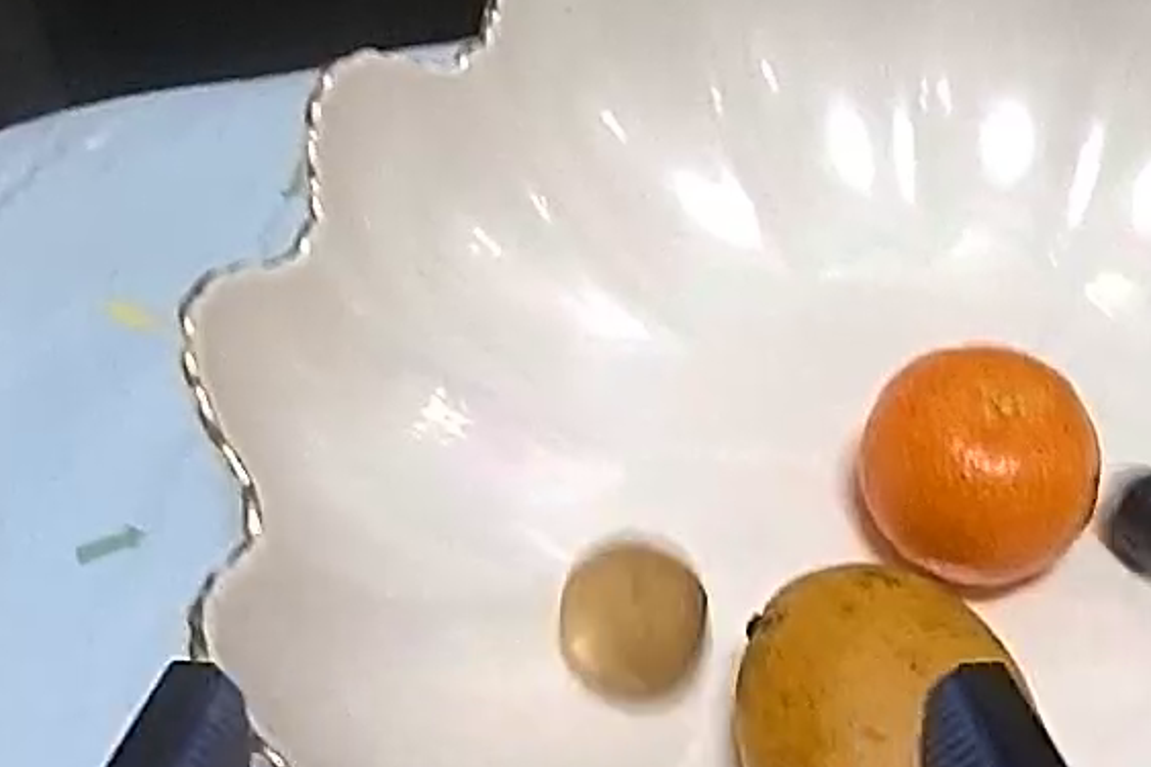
Query: Point to the white scalloped bowl.
Result: (927,197)
Query: Where in the image can you see the tangerine?
Result: (978,467)
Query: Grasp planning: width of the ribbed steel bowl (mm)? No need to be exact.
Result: I can't spot any ribbed steel bowl.
Query: Find the small tan fruit. Give the pixel, then the depth in mm.
Result: (634,616), 212 mm
